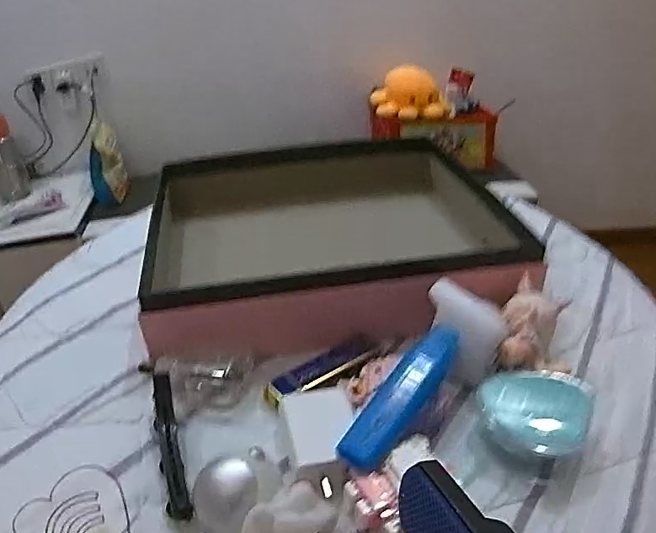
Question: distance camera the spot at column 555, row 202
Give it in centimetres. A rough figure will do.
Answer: It's about 175 cm away.

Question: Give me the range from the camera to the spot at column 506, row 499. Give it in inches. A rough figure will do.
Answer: I'd say 9 in.

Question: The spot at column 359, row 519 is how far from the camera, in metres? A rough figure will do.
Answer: Estimated at 0.22 m.

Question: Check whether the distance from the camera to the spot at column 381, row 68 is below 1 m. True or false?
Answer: False

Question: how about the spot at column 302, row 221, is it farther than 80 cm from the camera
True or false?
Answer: False

